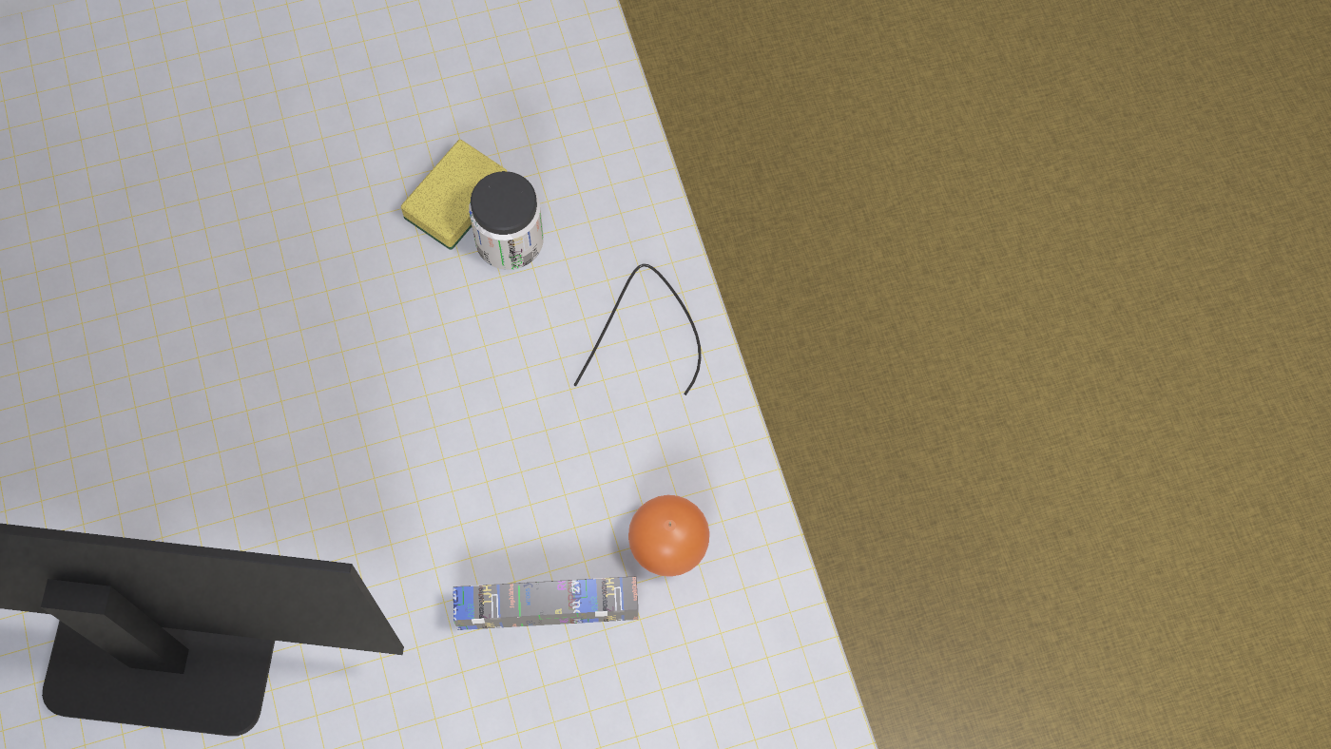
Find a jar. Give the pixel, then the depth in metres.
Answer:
(506, 220), 1.741 metres

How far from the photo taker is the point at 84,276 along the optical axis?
5.964ft

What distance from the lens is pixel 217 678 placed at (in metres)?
1.652

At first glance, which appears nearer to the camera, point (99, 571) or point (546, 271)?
point (99, 571)

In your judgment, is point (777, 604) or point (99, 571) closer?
point (99, 571)

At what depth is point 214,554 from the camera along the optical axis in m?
1.272

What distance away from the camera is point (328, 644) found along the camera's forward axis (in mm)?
1560

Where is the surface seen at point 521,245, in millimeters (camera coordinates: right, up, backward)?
(-156, 140, -1778)

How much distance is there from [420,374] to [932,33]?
140.2 centimetres

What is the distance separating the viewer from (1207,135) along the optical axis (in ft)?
9.091

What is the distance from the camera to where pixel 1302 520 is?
8.304 ft

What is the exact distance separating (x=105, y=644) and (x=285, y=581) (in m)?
0.325

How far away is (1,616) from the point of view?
1.680 metres

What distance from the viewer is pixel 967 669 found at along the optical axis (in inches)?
95.93

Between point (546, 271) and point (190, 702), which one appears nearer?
point (190, 702)

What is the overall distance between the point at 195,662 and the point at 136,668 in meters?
0.059

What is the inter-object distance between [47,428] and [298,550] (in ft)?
1.011

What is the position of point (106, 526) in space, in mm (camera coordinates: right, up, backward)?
(-585, -159, -1717)
